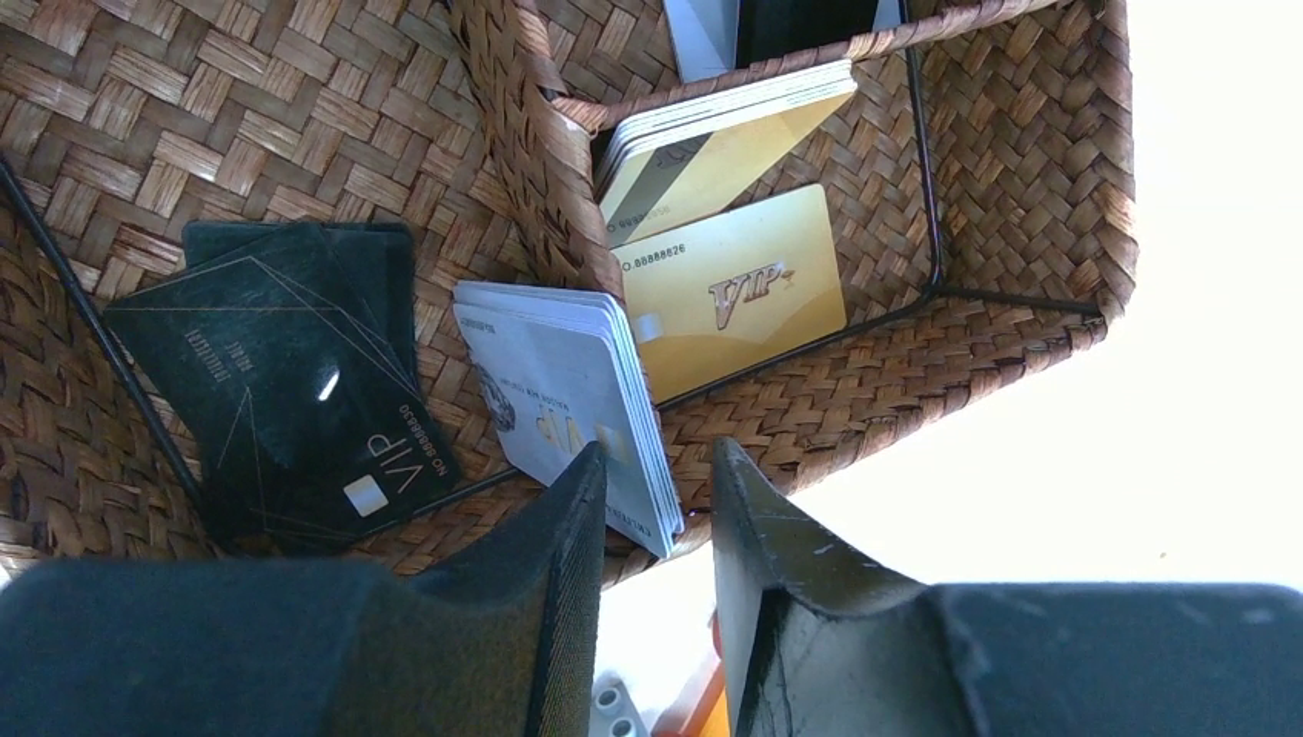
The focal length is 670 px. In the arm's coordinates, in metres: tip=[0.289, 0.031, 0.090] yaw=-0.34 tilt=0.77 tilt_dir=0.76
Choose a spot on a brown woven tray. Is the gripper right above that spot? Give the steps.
Brown woven tray: pixel (197, 108)
Spot straight below the gripper: (662, 454)
Error right in the picture ≈ -0.095 m
Error up in the picture ≈ 0.080 m
Picture right, in the arm's axes = (cos(yaw), sin(yaw)) = (cos(-0.34), sin(-0.34)) = (0.943, -0.333)
Picture up, in the arm's axes = (-sin(yaw), cos(yaw)) = (0.333, 0.943)
Move = error right × picture right + error up × picture up = -0.095 × (0.943, -0.333) + 0.080 × (0.333, 0.943) = (-0.063, 0.107) m
Target = tip + move = (0.289, 0.031) + (-0.063, 0.107) = (0.226, 0.138) m
Length of the move = √((-0.063)² + 0.107²) = 0.124 m
Lined up (within 0.02 m)? 0.124 ≥ 0.02, so no
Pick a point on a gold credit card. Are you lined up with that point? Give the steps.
Gold credit card: pixel (730, 280)
Spot straight below the gripper: (662, 454)
Error right in the picture ≈ 0.057 m
Error up in the picture ≈ 0.033 m
Picture right, in the arm's axes = (cos(yaw), sin(yaw)) = (cos(-0.34), sin(-0.34)) = (0.943, -0.333)
Picture up, in the arm's axes = (-sin(yaw), cos(yaw)) = (0.333, 0.943)
Move = error right × picture right + error up × picture up = 0.057 × (0.943, -0.333) + 0.033 × (0.333, 0.943) = (0.065, 0.012) m
Target = tip + move = (0.289, 0.031) + (0.065, 0.012) = (0.354, 0.043) m
Length of the move = √(0.065² + 0.012²) = 0.066 m
Lined up (within 0.02 m)? 0.066 ≥ 0.02, so no
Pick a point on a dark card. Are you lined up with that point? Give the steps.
Dark card: pixel (274, 369)
Spot straight below the gripper: (662, 454)
Error right in the picture ≈ -0.085 m
Error up in the picture ≈ 0.011 m
Picture right, in the arm's axes = (cos(yaw), sin(yaw)) = (cos(-0.34), sin(-0.34)) = (0.943, -0.333)
Picture up, in the arm's axes = (-sin(yaw), cos(yaw)) = (0.333, 0.943)
Move = error right × picture right + error up × picture up = -0.085 × (0.943, -0.333) + 0.011 × (0.333, 0.943) = (-0.076, 0.039) m
Target = tip + move = (0.289, 0.031) + (-0.076, 0.039) = (0.213, 0.070) m
Length of the move = √((-0.076)² + 0.039²) = 0.085 m
Lined up (within 0.02 m)? 0.085 ≥ 0.02, so no
